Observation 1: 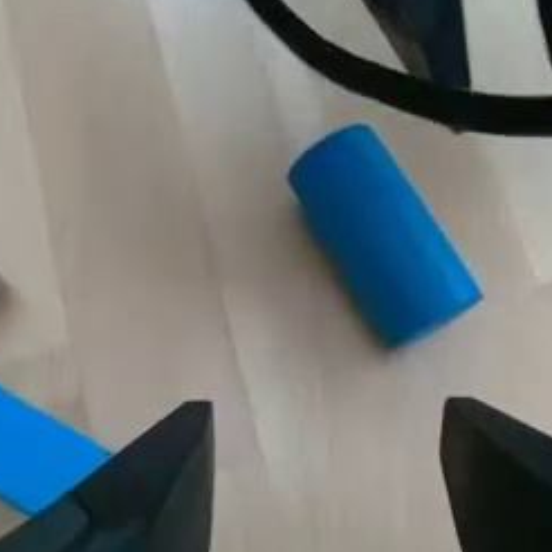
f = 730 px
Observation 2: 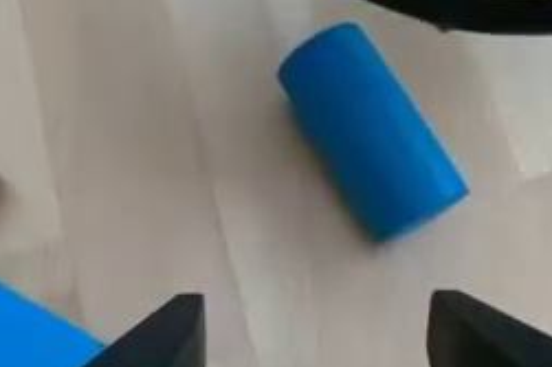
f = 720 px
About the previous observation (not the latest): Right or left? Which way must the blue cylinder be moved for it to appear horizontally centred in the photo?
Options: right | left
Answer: left
